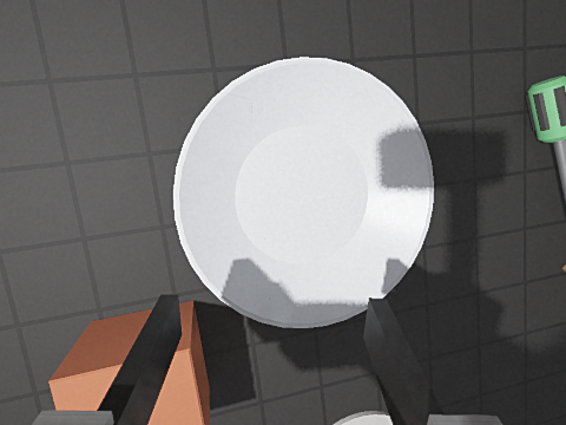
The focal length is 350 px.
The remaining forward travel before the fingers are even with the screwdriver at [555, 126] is 4.8 inches.
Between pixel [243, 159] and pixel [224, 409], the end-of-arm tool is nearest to pixel [243, 159].
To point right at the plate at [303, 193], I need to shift 0.7 inches to the right and 0.9 inches up.
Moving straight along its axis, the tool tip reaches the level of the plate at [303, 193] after 3.6 inches.
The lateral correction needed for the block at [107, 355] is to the left.
